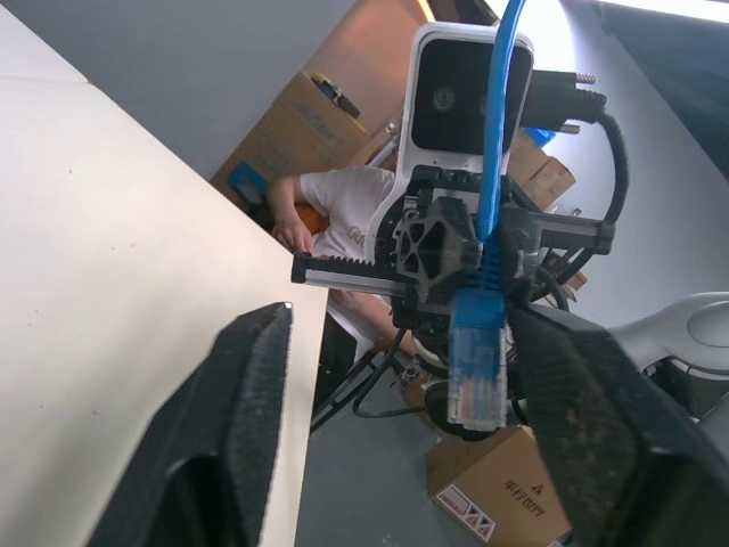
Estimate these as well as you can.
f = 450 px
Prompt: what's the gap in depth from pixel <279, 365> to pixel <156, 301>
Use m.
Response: About 0.274m.

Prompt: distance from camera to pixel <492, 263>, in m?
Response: 0.104m.

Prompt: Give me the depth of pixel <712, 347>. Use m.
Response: 0.282m or so.

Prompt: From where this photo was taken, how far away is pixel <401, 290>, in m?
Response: The camera is 0.165m from pixel <401, 290>.

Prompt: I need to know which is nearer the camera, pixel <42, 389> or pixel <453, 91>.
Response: That would be pixel <453, 91>.

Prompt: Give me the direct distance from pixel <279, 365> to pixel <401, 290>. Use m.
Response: Roughly 0.080m.

